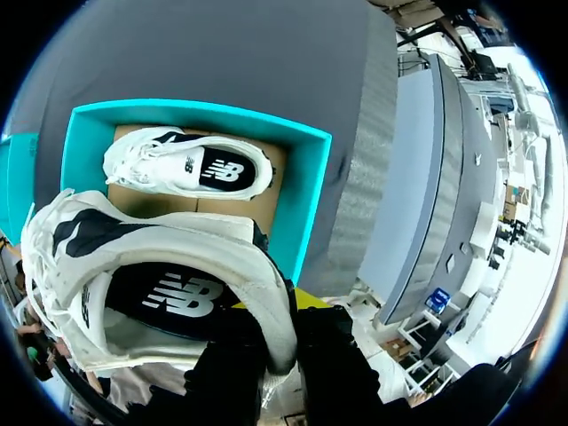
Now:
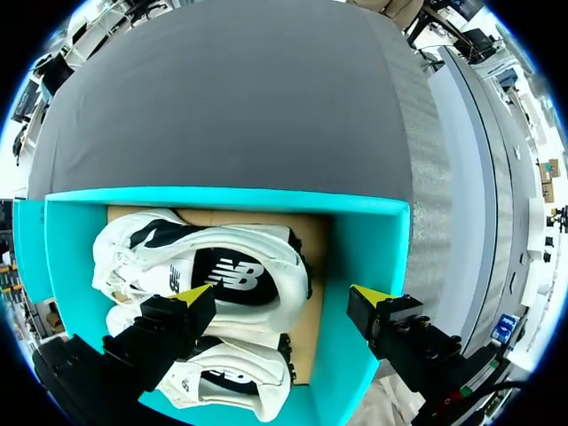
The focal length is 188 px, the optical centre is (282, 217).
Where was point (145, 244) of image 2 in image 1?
[170, 141]
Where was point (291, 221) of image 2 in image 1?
[264, 145]
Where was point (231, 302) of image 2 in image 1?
[218, 188]
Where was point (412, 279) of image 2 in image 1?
[346, 210]
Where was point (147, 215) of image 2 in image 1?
[161, 128]
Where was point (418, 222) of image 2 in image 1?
[354, 169]
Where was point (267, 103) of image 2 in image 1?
[263, 66]
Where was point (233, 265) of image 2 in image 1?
[224, 164]
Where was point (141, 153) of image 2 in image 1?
[157, 85]
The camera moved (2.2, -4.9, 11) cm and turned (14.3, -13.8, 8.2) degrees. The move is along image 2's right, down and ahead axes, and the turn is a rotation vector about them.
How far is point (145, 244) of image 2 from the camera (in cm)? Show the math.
In image 1: (170, 141)
Lens distortion: too large to triangulate
Depth ≈ 13.4 cm
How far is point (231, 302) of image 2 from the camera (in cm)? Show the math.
In image 1: (218, 188)
Lens distortion: too large to triangulate
Depth ≈ 16.9 cm
